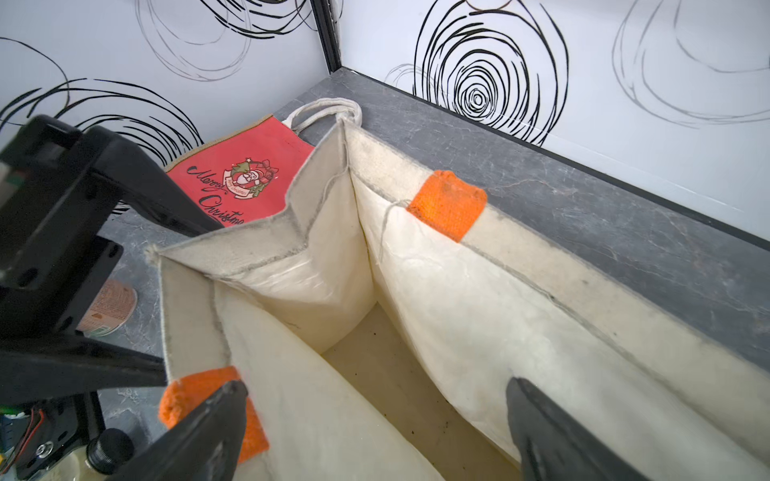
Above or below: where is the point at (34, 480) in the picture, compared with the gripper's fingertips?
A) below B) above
A)
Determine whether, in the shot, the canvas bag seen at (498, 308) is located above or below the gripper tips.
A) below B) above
B)
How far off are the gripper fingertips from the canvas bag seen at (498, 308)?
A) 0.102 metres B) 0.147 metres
A)
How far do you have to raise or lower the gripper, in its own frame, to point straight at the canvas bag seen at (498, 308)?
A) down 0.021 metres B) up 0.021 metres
A)
